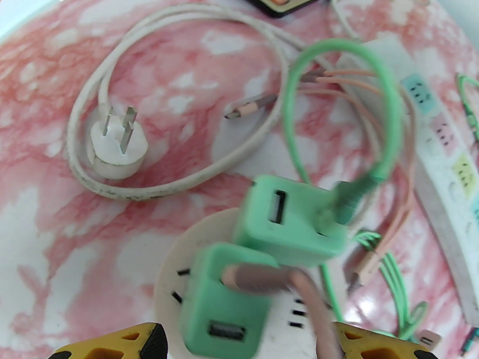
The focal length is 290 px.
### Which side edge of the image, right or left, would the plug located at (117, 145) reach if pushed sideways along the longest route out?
right

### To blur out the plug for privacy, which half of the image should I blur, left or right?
left

